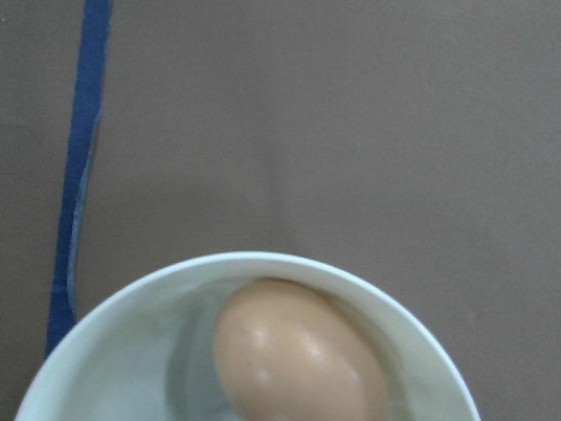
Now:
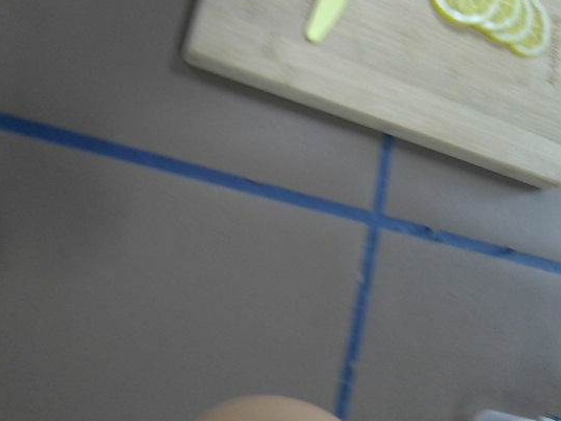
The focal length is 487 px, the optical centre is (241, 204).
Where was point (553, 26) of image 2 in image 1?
out of view
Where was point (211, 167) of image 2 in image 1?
out of view
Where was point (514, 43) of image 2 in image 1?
out of view
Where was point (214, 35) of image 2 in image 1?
out of view
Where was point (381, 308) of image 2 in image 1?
out of view
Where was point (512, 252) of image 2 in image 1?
out of view
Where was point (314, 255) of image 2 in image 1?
out of view
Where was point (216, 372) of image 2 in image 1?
out of view
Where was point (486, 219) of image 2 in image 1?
out of view
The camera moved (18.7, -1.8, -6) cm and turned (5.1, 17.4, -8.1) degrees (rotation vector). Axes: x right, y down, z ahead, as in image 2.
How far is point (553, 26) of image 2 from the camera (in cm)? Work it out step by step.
Same point in image 1: out of view, so can't triangulate
Estimated depth: about 42.7 cm
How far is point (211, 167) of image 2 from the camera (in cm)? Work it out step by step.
Same point in image 1: out of view, so can't triangulate
Estimated depth: about 31.5 cm
